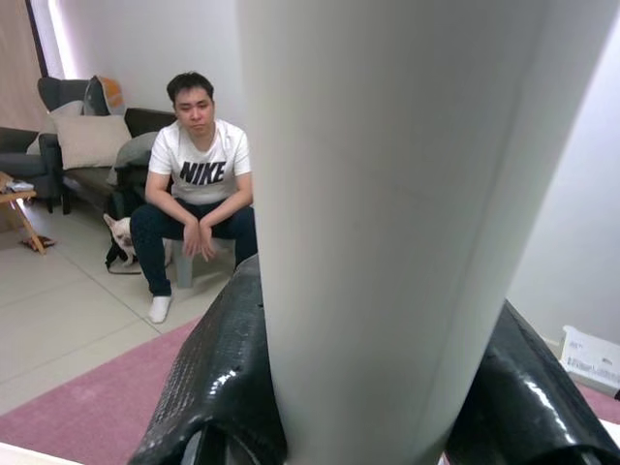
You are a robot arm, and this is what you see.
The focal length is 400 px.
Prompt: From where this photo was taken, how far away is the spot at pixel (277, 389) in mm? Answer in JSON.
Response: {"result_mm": 57}

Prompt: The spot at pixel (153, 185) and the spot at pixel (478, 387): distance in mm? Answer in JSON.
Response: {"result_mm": 1588}

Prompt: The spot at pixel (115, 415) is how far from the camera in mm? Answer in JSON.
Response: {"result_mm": 393}

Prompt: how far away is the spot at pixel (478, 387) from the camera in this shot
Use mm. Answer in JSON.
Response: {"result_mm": 59}

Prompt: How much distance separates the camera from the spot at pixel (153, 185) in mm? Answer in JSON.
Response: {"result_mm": 1495}

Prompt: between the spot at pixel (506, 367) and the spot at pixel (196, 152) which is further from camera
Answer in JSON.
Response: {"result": "spot at pixel (196, 152)"}

